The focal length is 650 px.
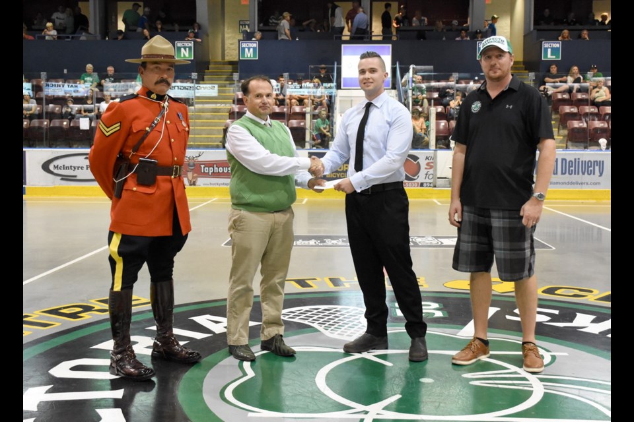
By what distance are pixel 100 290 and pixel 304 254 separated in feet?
8.44

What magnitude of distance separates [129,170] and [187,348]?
1.22m

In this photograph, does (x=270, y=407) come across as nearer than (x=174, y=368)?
Yes

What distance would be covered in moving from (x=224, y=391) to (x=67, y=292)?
2938 mm

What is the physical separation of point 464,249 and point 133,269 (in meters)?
1.99

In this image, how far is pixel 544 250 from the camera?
26.3 feet

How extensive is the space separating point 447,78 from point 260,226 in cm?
1309

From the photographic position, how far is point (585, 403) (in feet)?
10.9

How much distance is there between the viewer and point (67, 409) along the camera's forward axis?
3277mm

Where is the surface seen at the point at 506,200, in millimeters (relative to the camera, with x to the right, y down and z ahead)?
(1109, -60, 3793)

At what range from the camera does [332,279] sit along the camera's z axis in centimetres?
641

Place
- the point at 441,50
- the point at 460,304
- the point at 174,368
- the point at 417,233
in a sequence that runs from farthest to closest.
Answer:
the point at 441,50 > the point at 417,233 > the point at 460,304 > the point at 174,368

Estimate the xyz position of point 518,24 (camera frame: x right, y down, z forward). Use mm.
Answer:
(7788, -7227, 25062)

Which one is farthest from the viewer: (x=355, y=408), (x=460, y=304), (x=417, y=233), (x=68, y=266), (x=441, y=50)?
(x=441, y=50)

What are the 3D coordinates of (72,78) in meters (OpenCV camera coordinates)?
(-6.19, -3.36, 16.47)

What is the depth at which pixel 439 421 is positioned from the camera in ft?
10.2

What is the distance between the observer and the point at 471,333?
15.0 feet

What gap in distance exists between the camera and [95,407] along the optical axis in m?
3.30

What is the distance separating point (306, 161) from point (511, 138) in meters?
1.24

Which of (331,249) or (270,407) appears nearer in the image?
(270,407)

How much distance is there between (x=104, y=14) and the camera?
24.8 meters

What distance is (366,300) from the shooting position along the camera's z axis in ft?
14.1
